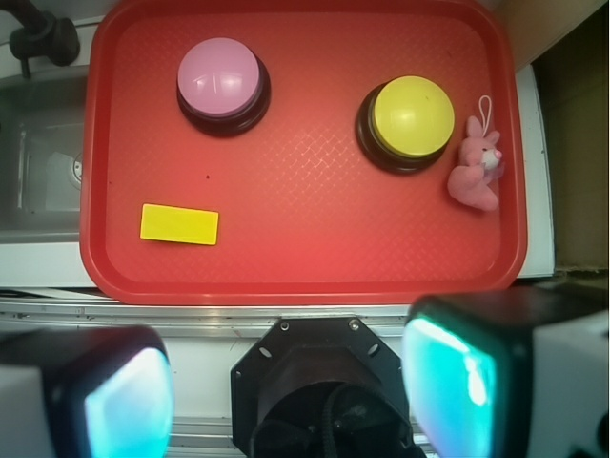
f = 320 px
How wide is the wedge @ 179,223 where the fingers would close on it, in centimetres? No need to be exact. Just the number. 3
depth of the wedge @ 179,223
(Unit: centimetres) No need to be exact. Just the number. 27
